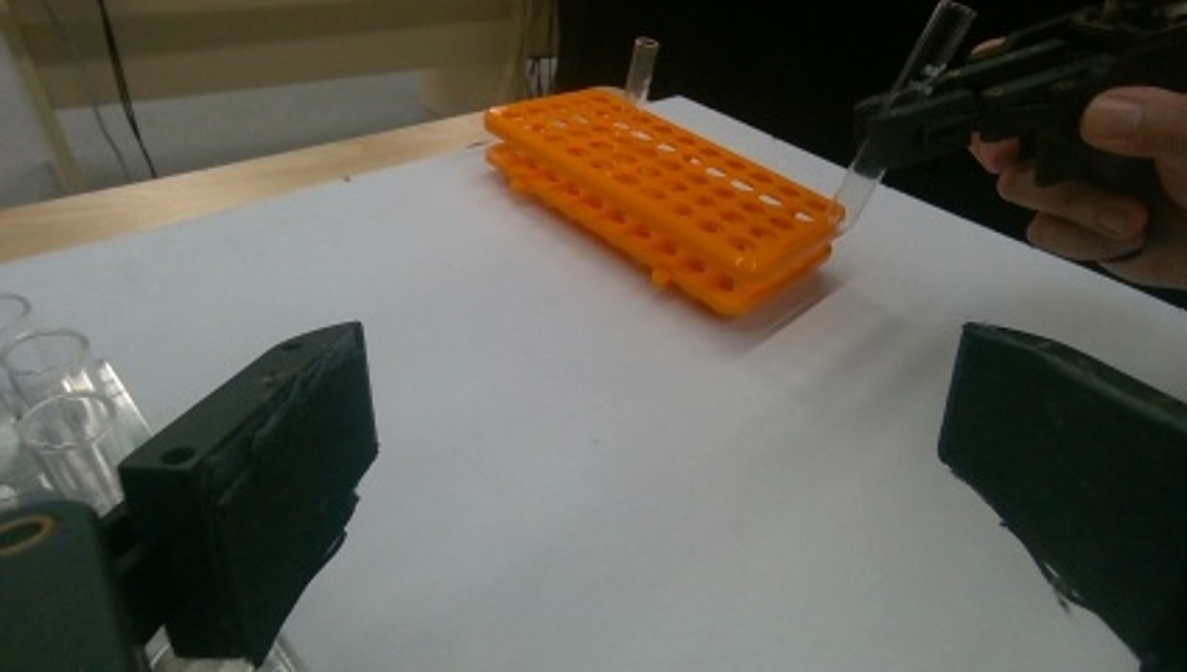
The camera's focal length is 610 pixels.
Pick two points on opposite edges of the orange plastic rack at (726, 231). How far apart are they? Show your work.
Physical size ≈ 24.8 cm
Opposite edges: (485, 116), (805, 271)
Size in pixels = sqrt((805 - 485)^2 + (271 - 116)^2) = 356 px
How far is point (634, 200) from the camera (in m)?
0.367
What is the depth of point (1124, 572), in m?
0.069
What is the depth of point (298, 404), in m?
0.072
